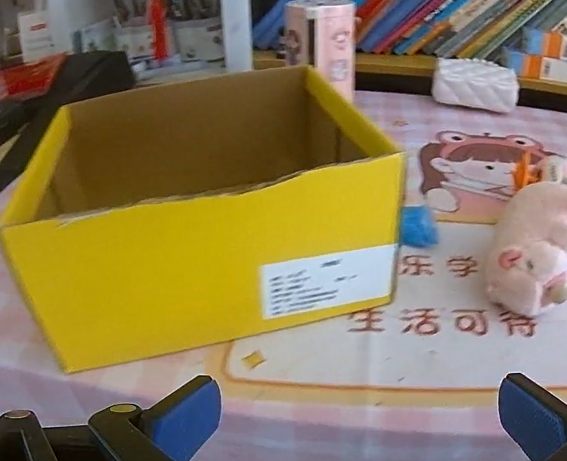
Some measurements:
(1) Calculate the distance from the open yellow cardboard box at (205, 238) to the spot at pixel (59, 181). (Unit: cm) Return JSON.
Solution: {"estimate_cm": 17.0}
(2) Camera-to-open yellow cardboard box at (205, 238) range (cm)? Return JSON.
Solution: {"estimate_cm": 26.4}
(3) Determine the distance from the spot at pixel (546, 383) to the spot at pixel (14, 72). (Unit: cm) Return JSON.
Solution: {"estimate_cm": 94.6}
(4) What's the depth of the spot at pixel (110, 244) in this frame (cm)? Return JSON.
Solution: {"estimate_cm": 25.1}
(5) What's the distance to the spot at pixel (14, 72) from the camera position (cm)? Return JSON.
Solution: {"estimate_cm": 78.2}
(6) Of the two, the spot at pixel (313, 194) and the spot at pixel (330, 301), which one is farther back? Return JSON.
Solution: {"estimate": "spot at pixel (330, 301)"}
